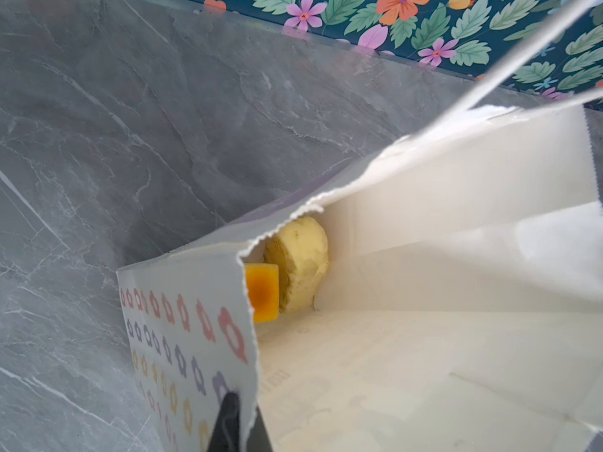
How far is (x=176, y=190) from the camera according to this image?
0.35m

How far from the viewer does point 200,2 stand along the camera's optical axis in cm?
43.4

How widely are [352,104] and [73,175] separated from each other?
0.39m

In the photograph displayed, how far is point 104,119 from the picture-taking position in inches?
12.93

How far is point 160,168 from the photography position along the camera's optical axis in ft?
1.14

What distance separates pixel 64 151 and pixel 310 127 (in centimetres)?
30.6

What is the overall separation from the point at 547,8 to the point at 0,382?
802mm

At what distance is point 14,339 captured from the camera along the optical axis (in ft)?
0.82

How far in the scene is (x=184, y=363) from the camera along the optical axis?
0.386 ft

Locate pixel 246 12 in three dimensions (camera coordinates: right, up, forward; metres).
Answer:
(-0.084, 0.292, 0.461)

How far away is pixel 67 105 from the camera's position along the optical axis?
0.31 meters

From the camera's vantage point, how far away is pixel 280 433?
0.244 ft

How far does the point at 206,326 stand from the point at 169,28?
42.0 cm

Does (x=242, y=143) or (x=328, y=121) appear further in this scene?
(x=328, y=121)

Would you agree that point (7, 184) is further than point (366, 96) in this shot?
No

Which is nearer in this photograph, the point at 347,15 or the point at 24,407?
the point at 24,407

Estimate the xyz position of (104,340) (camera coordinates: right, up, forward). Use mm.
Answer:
(-195, -106, 286)
